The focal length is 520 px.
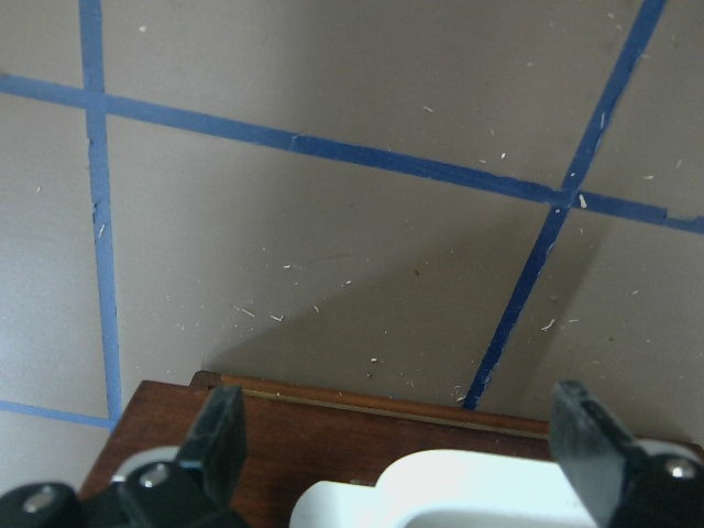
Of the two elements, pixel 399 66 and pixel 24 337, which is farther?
pixel 24 337

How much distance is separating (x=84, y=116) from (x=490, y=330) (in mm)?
247

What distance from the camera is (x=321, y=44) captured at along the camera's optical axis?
0.230 m

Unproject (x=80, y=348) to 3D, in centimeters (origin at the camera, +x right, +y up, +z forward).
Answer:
(-18.1, -5.5, 33.2)

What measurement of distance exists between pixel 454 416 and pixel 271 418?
4.62 inches

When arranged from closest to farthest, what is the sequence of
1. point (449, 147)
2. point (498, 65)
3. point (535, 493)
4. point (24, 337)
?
point (535, 493) → point (498, 65) → point (449, 147) → point (24, 337)

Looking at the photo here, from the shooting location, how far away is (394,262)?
286mm

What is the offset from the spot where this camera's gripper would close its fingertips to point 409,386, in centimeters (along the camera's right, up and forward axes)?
(2.0, -4.2, 17.6)

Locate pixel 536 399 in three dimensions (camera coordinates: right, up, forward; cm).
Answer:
(11.4, -8.9, 33.5)

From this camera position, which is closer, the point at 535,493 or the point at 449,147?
the point at 535,493

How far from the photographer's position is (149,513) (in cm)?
8.8

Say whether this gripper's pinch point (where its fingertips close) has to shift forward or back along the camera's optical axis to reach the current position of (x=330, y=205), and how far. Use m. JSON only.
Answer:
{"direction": "forward", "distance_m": 0.111}

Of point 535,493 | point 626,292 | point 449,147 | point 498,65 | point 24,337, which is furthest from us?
point 24,337

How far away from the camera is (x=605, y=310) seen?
11.63 inches

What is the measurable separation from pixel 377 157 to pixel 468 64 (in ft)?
0.195

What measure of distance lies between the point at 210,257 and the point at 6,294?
0.135m

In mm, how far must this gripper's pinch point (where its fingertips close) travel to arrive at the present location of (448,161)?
134

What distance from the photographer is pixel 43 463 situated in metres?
0.397

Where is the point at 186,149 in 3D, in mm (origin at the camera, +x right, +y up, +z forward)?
(-88, 57, 258)

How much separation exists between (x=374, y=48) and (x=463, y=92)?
1.78 inches

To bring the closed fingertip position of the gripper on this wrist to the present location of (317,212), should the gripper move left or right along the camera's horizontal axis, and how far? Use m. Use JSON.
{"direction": "left", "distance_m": 0.034}

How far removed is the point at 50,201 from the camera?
27.8 centimetres

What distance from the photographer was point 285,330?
31.6 centimetres

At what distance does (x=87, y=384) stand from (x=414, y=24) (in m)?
0.307

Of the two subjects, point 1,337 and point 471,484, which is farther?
point 1,337

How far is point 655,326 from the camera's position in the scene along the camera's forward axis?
29.9 cm

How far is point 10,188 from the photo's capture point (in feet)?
0.902
